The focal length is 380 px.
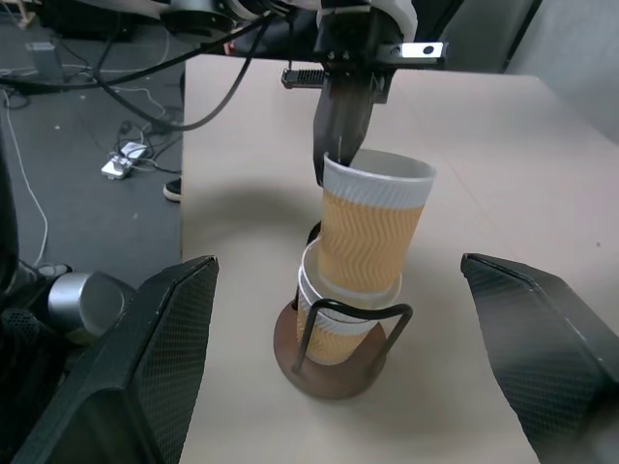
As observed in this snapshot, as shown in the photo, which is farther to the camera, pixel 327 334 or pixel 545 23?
pixel 545 23

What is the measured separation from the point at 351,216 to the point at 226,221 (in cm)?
22.3

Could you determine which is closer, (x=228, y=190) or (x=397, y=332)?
(x=397, y=332)

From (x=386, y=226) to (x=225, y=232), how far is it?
226mm

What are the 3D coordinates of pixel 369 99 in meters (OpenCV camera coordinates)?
(0.040, -0.082, 0.234)

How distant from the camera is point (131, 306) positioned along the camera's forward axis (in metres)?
0.07

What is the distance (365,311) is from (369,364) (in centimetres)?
9.9

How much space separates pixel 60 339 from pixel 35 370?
1.93 inches

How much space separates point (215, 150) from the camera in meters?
0.48

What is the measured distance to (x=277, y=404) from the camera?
11.62 inches

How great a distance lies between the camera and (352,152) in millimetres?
233

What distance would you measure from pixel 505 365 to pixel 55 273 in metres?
0.51

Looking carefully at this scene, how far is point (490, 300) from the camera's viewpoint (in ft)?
0.29

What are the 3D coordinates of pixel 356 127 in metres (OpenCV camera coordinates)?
(0.031, -0.063, 0.231)

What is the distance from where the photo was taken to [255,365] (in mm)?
312

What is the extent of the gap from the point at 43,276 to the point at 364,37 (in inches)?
17.15

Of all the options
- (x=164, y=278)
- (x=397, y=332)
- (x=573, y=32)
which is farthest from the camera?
(x=573, y=32)

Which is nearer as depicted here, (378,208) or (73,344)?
(378,208)

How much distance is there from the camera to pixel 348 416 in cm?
29.6

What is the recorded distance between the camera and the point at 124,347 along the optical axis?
0.203ft

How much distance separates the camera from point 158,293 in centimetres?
7.4

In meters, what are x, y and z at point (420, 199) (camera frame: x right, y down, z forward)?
(0.063, -0.018, 0.209)

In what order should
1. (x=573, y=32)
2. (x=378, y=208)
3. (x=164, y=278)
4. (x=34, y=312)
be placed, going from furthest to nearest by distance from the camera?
(x=573, y=32)
(x=34, y=312)
(x=378, y=208)
(x=164, y=278)
